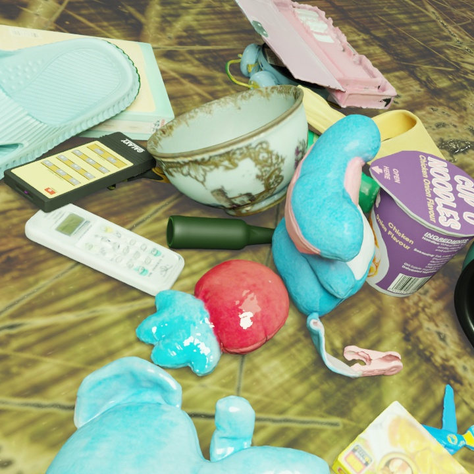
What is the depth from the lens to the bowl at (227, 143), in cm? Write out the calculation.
Edge pixels: (146, 148), (306, 148)
Actual span across the view ≈ 15.9 cm
Span in pixels = 306 − 146 = 160 px
Focal length ≈ 600 px
Depth = focal length × actual span / span in pixels = 600 × 15.9 / 160 = 59.6 cm
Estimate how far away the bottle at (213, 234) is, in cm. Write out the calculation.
Edge pixels: (166, 231), (273, 233)
Actual span across the view ≈ 10.7 cm
Span in pixels = √((273 − 166)² + (233 − 231)²) = 107 px
Depth = focal length × actual span / span in pixels = 600 × 10.7 / 107 = 60.0 cm
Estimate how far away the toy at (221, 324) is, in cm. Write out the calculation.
Edge pixels: (150, 357), (285, 288)
Actual span across the view ≈ 12.9 cm
Span in pixels = √((285 − 150)² + (357 − 288)²) = 152 px
Depth = focal length × actual span / span in pixels = 600 × 12.9 / 152 = 50.9 cm
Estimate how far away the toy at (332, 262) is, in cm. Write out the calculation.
Edge pixels: (349, 115), (334, 372)
Actual span across the view ≈ 22.8 cm
Span in pixels = √((349 − 334)² + (372 − 115)²) = 257 px
Depth = focal length × actual span / span in pixels = 600 × 22.8 / 257 = 53.2 cm
